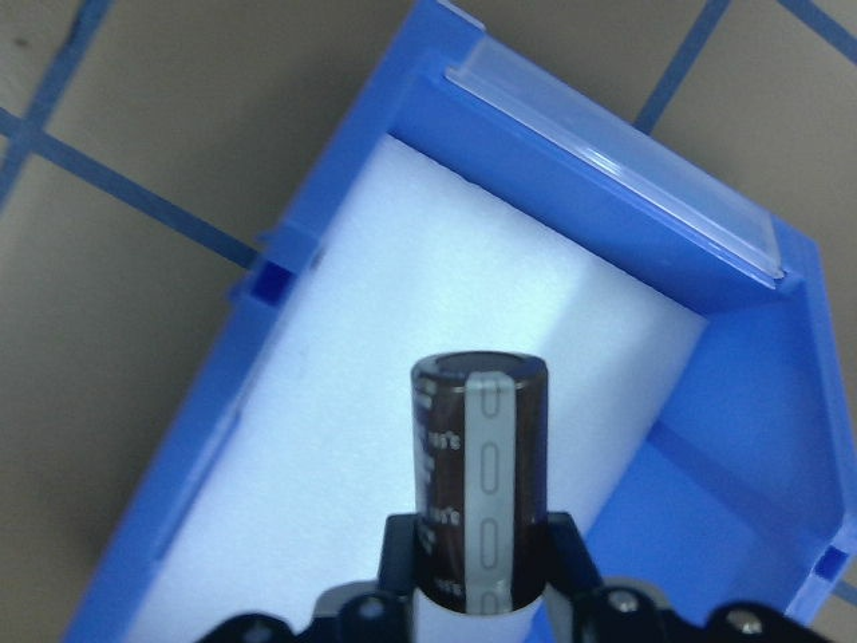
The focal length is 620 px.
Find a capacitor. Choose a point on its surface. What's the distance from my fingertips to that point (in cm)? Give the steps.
Where the fingertips would meet: at (478, 550), depth ≈ 16.0 cm
Capacitor: at (480, 401), depth ≈ 12.4 cm
Forward = object depth − fingertip depth = 12.4 − 16.0 = -3.6 cm
Right of the fingertips ≈ -0.2 cm
Down from the fingertips ≈ -4.3 cm
Straight-line distance = √(forward² + right² + down²) = √((-3.6)² + (-0.2)² + (-4.3)²) = 5.6 cm
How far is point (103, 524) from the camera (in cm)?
29.9
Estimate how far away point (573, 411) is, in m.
0.293
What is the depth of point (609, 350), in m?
0.290
